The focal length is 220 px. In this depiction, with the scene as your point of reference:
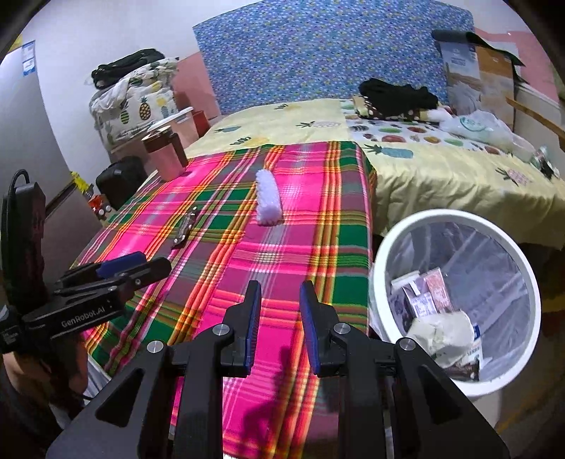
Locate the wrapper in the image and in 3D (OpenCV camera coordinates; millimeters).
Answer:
[184, 229], at (-144, -8, 321)

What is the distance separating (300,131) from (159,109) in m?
0.782

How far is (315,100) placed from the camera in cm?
118.0

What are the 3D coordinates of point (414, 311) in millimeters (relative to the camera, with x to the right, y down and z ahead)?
(151, 84, 192)

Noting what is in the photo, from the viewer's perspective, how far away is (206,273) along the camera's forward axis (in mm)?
255

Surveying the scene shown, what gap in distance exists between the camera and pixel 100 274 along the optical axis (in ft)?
0.528

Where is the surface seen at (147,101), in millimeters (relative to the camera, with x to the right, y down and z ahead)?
(-675, -696, 837)

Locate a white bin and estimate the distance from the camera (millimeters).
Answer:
[456,300], 252 millimeters

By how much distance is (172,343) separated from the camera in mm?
188

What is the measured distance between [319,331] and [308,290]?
33mm

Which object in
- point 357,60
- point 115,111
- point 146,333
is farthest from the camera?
point 357,60

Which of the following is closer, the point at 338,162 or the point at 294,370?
the point at 294,370

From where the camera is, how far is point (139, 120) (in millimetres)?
866

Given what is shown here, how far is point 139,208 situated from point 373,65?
1410mm

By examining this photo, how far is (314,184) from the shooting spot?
349mm

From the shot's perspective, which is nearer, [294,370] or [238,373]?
[238,373]

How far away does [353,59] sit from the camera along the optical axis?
3.072 feet

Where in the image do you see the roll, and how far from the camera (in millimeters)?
(268, 201), 286 millimeters

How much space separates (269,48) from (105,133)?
114.9cm

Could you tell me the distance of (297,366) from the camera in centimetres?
15.5
